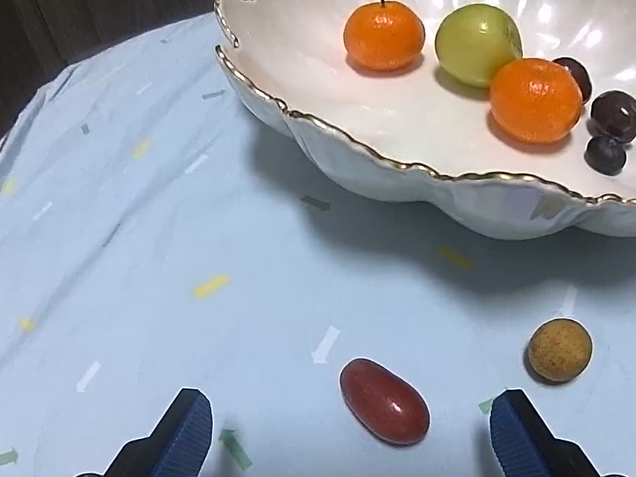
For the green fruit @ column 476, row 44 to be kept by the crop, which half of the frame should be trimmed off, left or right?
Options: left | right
left
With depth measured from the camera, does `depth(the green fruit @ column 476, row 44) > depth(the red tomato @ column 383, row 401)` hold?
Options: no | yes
yes
